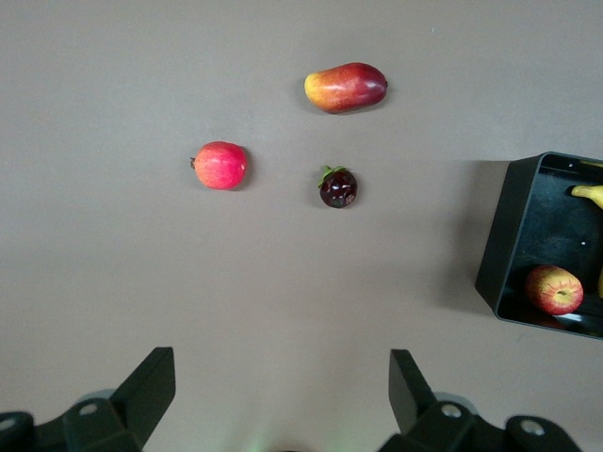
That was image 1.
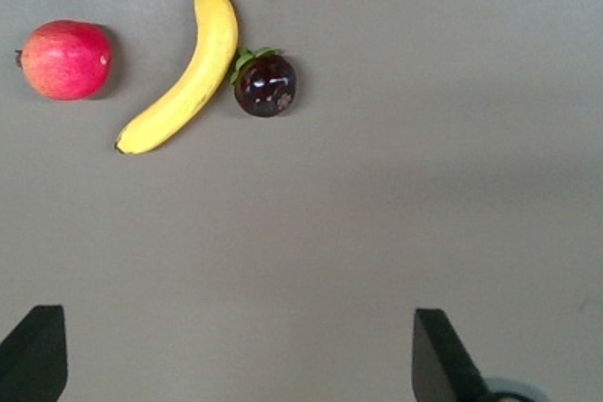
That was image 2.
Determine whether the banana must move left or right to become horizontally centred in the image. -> right
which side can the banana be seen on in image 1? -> right
